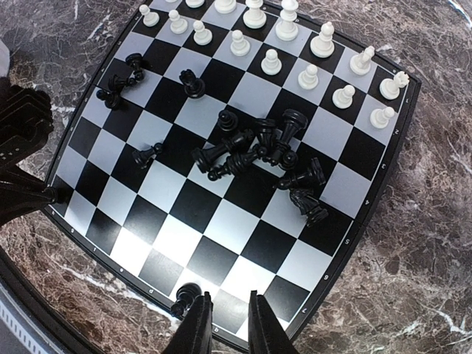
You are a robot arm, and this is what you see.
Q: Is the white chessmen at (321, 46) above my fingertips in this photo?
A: yes
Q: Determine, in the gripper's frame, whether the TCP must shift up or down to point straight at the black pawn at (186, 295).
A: down
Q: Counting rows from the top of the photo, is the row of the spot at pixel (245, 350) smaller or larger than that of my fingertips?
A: larger
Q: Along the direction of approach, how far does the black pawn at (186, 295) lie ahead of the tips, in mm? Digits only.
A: 59
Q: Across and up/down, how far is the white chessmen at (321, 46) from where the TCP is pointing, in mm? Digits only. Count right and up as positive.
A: [72, 106]
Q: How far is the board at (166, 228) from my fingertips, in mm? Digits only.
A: 111
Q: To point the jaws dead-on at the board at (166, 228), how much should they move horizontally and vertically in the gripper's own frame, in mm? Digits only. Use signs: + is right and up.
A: [-50, -31]
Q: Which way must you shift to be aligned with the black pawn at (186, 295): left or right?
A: left
